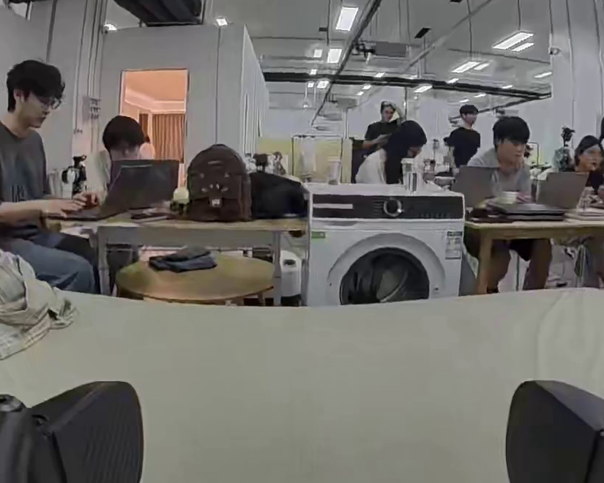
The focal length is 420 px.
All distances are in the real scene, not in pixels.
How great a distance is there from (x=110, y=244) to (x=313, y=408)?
1442 mm

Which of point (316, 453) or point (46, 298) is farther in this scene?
point (46, 298)

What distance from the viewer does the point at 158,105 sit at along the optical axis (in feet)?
20.462

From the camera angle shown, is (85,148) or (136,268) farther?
(85,148)

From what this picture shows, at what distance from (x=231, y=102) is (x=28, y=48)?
3269mm

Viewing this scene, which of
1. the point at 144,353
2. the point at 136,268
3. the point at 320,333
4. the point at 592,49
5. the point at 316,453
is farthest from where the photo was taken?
the point at 592,49

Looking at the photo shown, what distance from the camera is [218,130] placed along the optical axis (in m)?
6.187

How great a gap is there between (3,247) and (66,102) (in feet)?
16.234

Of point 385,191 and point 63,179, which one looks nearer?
point 385,191

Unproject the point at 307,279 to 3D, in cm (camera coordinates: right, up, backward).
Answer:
(2.1, -13.9, -152.2)

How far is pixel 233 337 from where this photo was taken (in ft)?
2.951

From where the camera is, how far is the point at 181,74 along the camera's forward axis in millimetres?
5998

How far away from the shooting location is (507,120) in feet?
7.315

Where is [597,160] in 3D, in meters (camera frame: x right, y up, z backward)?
(1.912, 0.476, -2.218)

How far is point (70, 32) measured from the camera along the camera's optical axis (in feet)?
16.665

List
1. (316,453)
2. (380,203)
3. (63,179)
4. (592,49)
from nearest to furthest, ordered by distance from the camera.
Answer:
(316,453) → (380,203) → (63,179) → (592,49)

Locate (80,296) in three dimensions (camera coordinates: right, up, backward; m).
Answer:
(-0.617, -0.167, -1.063)

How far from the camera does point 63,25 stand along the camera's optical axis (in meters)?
5.025

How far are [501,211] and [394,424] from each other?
4.109 feet

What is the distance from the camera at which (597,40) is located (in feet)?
16.884

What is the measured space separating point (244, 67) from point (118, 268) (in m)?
5.245

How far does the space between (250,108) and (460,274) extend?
6080mm

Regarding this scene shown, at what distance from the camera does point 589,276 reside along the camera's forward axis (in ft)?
7.071
